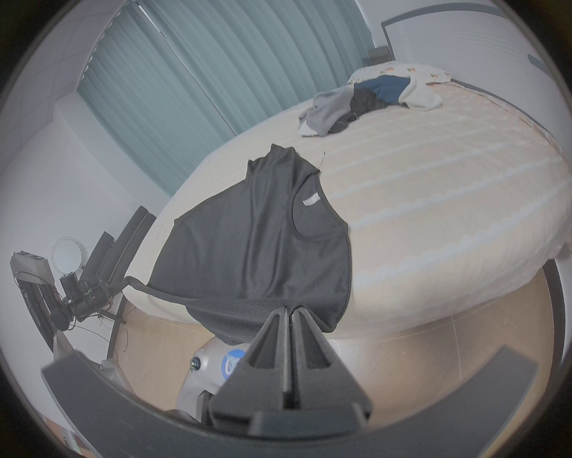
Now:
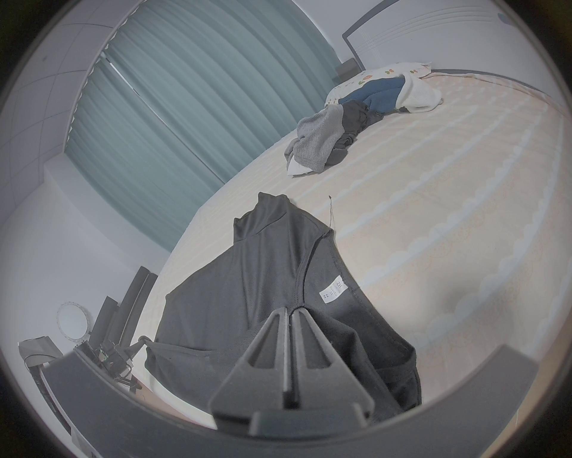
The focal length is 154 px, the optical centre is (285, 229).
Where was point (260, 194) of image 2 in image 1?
[273, 145]
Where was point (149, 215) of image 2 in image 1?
[155, 157]
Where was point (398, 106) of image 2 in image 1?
[400, 101]
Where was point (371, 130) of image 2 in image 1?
[373, 114]
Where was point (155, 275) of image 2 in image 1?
[152, 216]
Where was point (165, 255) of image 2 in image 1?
[167, 197]
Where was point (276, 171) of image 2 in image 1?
[289, 130]
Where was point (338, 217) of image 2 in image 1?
[325, 164]
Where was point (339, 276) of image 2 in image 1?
[316, 193]
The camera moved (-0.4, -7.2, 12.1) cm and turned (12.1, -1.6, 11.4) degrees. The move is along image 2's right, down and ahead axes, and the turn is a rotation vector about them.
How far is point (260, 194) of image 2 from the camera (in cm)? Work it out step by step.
Same point in image 1: (273, 145)
Lens distortion: too large to triangulate
Depth ≈ 43.9 cm
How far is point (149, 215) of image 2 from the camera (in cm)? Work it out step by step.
Same point in image 1: (155, 157)
Lens distortion: too large to triangulate
Depth ≈ 173.2 cm
